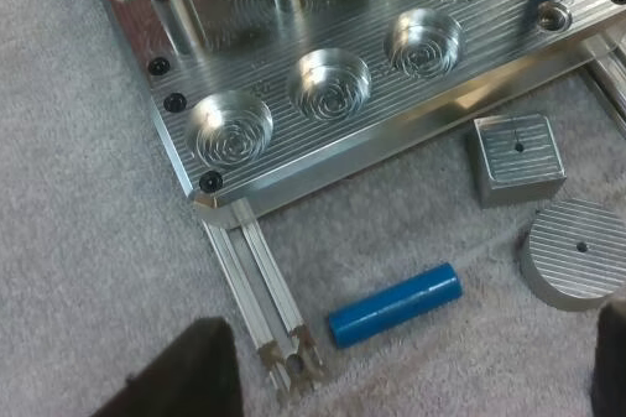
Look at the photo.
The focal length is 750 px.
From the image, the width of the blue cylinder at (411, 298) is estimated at 17 mm.
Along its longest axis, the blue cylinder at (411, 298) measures 65 mm.
